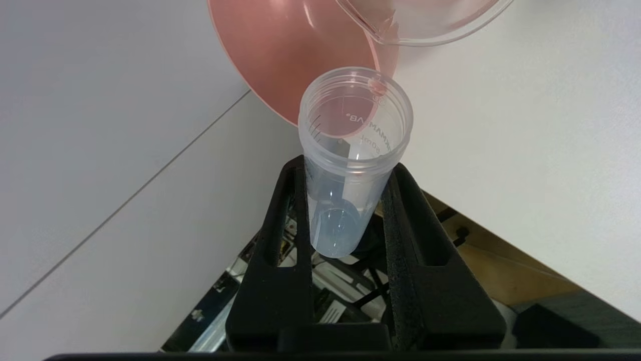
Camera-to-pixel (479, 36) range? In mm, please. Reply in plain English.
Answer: Relative to the camera, pixel (479, 36) sits at a depth of 213 mm.
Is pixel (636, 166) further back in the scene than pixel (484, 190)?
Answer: No
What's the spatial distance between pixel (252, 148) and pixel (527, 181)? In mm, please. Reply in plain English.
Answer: The 3D distance between pixel (252, 148) and pixel (527, 181) comes to 404 mm.
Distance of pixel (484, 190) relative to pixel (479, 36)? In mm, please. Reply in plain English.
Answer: Going straight from pixel (479, 36) to pixel (484, 190) covers 159 mm.
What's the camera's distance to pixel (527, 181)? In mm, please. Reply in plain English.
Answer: Pixel (527, 181) sits 276 mm from the camera.
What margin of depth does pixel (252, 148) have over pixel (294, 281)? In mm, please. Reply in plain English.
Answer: Compared with pixel (294, 281), pixel (252, 148) is farther from the lens by 474 mm.
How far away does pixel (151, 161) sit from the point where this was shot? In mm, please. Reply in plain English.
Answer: Relative to the camera, pixel (151, 161) sits at a depth of 369 mm.
